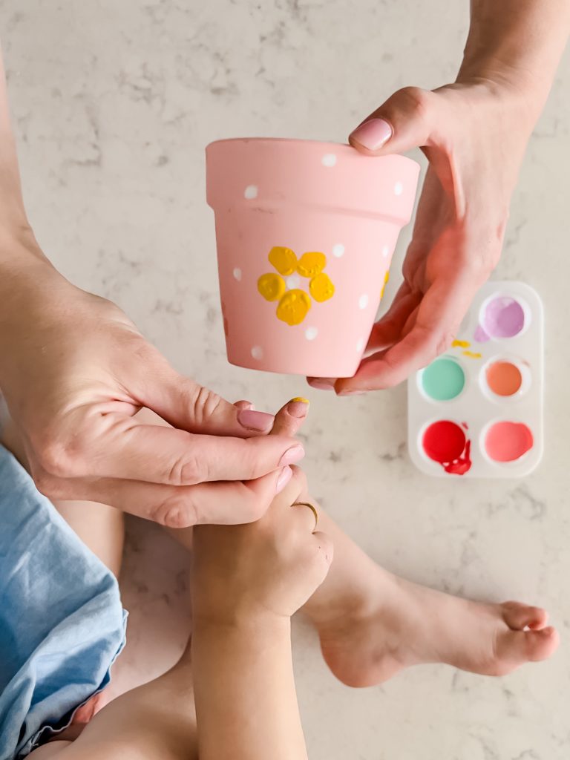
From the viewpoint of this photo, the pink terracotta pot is 51.1 centimeters away.
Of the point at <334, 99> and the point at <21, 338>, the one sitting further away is the point at <334, 99>.
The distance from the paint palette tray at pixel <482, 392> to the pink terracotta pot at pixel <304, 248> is 27.7 centimeters.
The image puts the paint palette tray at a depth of 75.6 centimeters.
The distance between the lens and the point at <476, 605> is 75.4 centimeters.
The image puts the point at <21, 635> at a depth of 63.9 centimeters.
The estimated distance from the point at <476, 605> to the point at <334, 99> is 32.8 centimeters.
